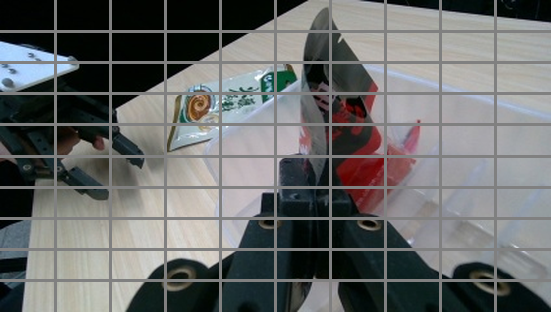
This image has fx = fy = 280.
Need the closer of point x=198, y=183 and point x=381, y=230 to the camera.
Closer: point x=381, y=230
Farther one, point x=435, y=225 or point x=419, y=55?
The more distant is point x=419, y=55.
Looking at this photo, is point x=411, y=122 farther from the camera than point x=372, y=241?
yep
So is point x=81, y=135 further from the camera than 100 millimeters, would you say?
yep
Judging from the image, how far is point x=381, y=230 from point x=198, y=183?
It comes to 254 millimeters.
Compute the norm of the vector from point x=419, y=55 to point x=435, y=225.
Best guess: 265 millimeters.
